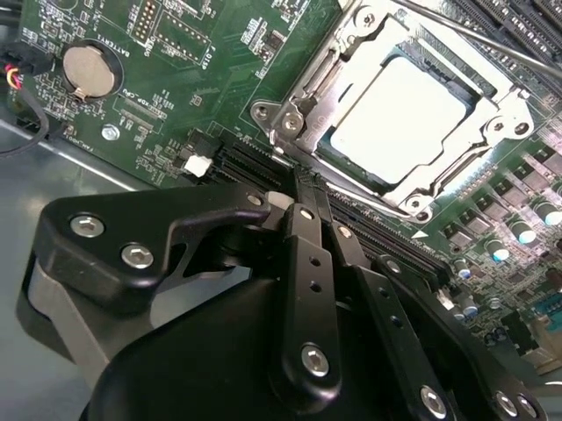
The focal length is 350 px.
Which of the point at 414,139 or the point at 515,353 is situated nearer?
the point at 414,139

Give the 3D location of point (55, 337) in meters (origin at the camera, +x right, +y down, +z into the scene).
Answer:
(-0.049, 0.028, 0.076)

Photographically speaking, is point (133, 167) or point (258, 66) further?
point (133, 167)

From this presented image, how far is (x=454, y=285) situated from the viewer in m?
0.180

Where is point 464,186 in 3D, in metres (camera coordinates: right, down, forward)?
(0.087, -0.011, 0.162)

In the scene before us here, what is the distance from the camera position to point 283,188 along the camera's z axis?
160 millimetres

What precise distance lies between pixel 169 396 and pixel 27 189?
12.3 cm

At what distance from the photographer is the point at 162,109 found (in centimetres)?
14.9

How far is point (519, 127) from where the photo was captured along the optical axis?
14.6cm

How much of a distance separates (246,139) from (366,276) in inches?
3.39

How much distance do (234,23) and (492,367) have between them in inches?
5.35

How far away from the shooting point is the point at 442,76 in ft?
0.436

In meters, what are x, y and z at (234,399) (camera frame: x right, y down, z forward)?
(-0.007, 0.031, 0.057)

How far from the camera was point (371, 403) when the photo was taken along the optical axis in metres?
0.067

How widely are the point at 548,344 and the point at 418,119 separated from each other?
163 millimetres

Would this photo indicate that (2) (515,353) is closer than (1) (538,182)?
No

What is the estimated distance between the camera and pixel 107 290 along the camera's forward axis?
6.5 centimetres

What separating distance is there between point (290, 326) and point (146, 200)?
0.153 feet

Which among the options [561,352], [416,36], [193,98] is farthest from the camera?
[561,352]

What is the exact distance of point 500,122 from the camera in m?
0.138

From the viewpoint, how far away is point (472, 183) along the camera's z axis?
0.161m

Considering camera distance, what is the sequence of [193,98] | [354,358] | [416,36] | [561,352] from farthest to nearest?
[561,352] > [193,98] > [416,36] > [354,358]

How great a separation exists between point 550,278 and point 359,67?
0.528ft
